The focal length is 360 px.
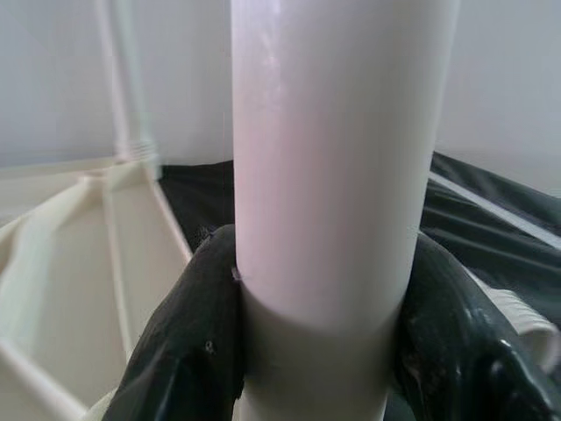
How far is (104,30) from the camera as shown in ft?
1.457

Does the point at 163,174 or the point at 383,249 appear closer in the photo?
the point at 383,249

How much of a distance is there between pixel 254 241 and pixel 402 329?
0.102 feet

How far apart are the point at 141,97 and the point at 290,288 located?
49.4 cm

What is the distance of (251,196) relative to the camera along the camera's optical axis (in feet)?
0.199

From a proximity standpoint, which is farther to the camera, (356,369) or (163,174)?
(163,174)

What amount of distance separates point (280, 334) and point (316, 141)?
34 mm

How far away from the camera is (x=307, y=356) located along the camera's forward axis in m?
0.063

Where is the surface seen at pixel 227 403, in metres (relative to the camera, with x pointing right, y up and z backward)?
(-0.009, -0.033, -0.058)

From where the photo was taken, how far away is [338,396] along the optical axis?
6.7 cm

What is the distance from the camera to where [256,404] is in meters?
0.073

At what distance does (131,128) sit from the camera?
49.3cm

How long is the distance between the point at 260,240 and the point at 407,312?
0.095 ft

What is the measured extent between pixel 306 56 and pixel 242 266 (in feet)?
0.122

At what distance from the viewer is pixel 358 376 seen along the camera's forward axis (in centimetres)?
6.6

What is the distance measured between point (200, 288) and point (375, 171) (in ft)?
0.117

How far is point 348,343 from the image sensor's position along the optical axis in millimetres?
62

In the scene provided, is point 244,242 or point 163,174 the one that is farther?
point 163,174

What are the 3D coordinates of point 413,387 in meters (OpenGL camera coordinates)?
(0.023, -0.031, -0.060)

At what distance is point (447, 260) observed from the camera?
0.216 ft

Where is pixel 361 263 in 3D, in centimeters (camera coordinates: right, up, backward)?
(1.3, -0.9, -5.7)
